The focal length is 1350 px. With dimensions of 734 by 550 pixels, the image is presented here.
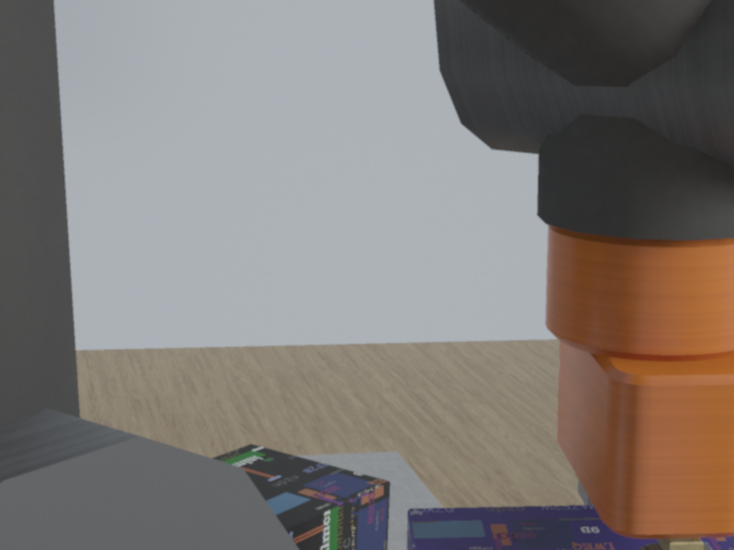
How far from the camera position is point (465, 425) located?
165.73 inches

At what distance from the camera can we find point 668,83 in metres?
0.39

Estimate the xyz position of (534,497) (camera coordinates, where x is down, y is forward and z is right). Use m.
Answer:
(0.593, 3.599, 0.446)

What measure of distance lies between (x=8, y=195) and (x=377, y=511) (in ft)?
1.74

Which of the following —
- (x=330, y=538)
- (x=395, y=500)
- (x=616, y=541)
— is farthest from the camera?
(x=395, y=500)

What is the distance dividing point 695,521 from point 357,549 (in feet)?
0.95

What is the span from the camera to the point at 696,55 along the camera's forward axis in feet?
1.26

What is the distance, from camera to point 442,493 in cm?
360.0

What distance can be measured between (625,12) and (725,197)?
83 mm

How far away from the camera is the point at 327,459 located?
0.91 meters

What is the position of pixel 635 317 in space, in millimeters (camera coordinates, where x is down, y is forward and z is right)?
(13, 427, 85)

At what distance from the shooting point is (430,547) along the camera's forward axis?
472 millimetres

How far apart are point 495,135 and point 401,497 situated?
43.4 cm

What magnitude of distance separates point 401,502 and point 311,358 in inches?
162.51

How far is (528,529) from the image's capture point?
0.48m

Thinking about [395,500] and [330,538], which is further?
[395,500]

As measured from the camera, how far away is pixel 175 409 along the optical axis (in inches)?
168.01

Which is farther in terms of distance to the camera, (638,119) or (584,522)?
(584,522)

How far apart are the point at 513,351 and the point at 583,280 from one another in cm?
478.0

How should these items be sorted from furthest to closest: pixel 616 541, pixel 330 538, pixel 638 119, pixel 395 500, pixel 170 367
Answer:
1. pixel 170 367
2. pixel 395 500
3. pixel 330 538
4. pixel 616 541
5. pixel 638 119

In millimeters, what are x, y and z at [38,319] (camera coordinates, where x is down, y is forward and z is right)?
(6, 191, -47)

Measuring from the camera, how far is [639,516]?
422 millimetres

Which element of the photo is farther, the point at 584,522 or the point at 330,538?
the point at 330,538
